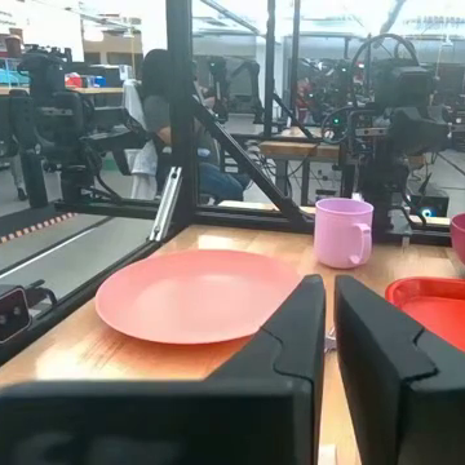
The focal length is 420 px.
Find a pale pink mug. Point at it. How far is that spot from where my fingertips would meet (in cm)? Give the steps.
Where the fingertips would meet: pixel (331, 301), depth ≈ 10.9 cm
Pale pink mug: pixel (336, 240), depth ≈ 61.8 cm
Forward = object depth − fingertip depth = 61.8 − 10.9 = 50.9 cm
Right of the fingertips ≈ 5.6 cm
Down from the fingertips ≈ -0.4 cm
Total distance = √(forward² + right² + down²) = √(50.9² + 5.6² + (-0.4)²) = 51.2 cm
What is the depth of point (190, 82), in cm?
75.7
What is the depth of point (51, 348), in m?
0.42
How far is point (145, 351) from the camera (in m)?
0.42
